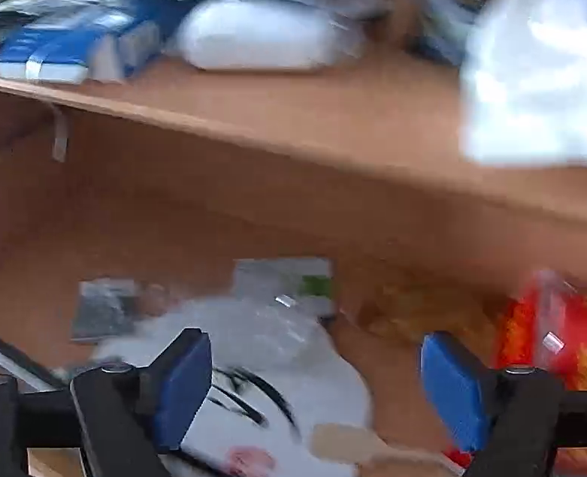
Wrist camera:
Q: What is the distance between the spot at <246, 327> and the spot at <409, 307>, measured point to point? Use millimetres. A rough figure will do.
A: 120
Q: From where the camera stands, is the spot at <284, 318> or the spot at <283, 19> closer?
A: spot at <283, 19>
Q: Distance, the spot at <284, 318> to the spot at <285, 357>? Use millimetres. A rough figure will do.
A: 37
Q: How far away does the spot at <285, 357> sit from the point where this was shot? Use millimetres. A rough figure will do.
A: 372
Q: What's the camera depth reading for the spot at <246, 327>? Use millimetres. A rough figure will do.
A: 396
